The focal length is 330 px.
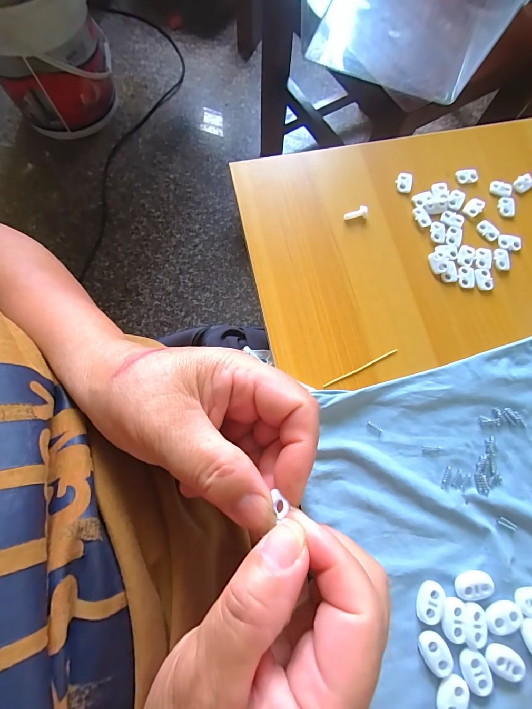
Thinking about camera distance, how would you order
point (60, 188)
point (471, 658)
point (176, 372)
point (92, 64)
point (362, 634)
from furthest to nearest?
point (60, 188), point (92, 64), point (471, 658), point (176, 372), point (362, 634)

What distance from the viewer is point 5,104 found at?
3.362ft

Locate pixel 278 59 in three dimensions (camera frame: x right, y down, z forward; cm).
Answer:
(3.0, -72.3, 80.3)

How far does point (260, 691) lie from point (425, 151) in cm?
36.7

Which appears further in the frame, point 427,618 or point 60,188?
point 60,188

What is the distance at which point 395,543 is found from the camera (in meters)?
0.21

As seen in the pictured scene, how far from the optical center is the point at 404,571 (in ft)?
0.67

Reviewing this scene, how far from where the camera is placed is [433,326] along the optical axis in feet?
0.82

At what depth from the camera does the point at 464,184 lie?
0.29 metres

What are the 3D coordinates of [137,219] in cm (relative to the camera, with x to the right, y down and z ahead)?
(-35.3, -36.9, 89.9)

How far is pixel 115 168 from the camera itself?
0.95 m

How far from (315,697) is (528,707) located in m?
0.19

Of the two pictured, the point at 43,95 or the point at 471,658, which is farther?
the point at 43,95

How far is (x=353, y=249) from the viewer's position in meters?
0.27

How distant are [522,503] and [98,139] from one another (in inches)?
49.79

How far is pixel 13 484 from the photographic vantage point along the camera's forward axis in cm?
12.4

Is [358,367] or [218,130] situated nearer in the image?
[358,367]

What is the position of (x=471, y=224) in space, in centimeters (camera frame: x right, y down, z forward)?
(17.2, -10.9, 27.6)

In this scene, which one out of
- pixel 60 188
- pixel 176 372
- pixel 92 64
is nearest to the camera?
pixel 176 372

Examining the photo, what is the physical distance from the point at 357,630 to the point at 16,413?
15.3cm

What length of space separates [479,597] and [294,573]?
0.529 feet

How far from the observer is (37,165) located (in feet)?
3.28

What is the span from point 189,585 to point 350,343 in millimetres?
177
